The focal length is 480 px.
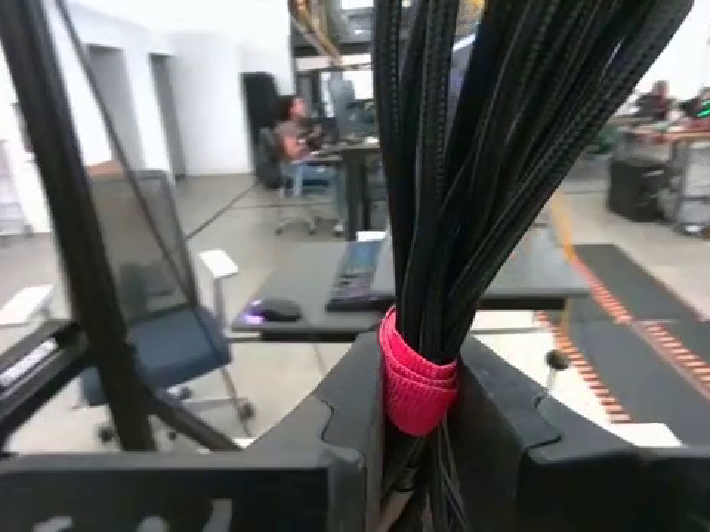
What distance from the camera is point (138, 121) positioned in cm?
577.5

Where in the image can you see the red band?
(417,387)

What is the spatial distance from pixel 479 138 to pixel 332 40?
5.252 meters

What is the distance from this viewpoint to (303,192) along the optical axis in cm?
488.8

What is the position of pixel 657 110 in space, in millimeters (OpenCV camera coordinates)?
(3104, -1600, 4756)

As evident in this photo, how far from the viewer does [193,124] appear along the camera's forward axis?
5.961m

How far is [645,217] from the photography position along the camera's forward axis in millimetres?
4697

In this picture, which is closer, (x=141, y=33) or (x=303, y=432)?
(x=303, y=432)

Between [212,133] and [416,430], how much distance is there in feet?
20.751

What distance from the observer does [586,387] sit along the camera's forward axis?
7.485 ft

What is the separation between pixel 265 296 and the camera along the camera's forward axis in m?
1.142

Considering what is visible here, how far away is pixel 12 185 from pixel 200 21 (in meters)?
2.666

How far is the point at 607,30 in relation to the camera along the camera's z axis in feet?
0.223

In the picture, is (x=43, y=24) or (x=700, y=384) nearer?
(x=43, y=24)

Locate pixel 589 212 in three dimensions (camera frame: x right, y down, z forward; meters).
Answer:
(2.576, -0.592, 5.135)

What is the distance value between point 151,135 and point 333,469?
21.387 feet

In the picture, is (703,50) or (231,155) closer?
(703,50)

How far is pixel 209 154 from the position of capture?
19.791 ft
